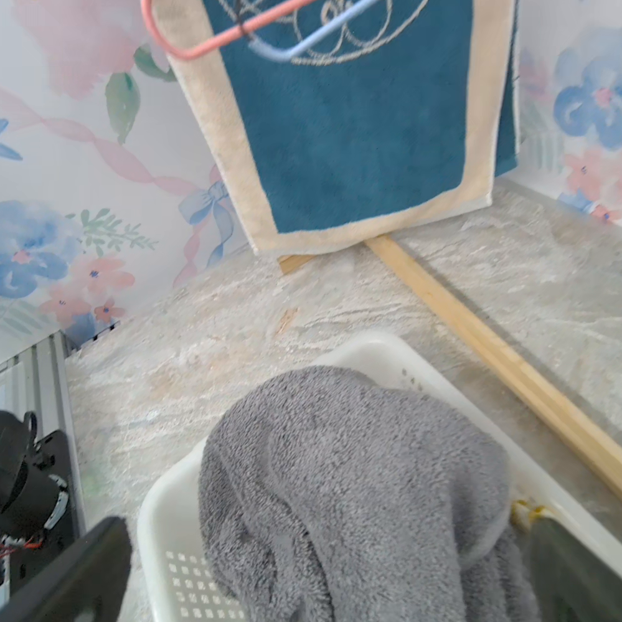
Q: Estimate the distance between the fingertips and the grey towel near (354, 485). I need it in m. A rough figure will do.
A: 0.15 m.
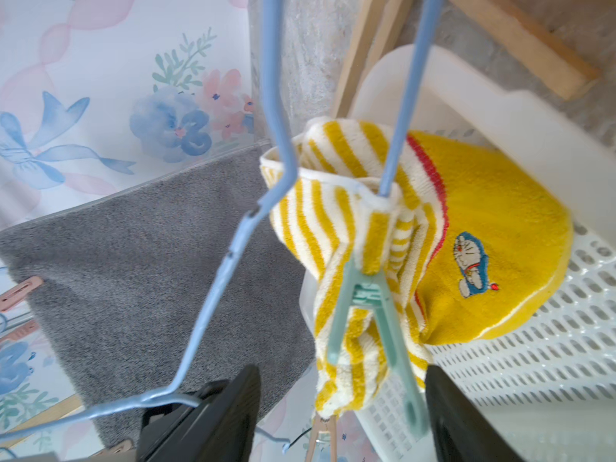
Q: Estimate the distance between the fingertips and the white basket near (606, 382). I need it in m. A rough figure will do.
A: 0.21 m.
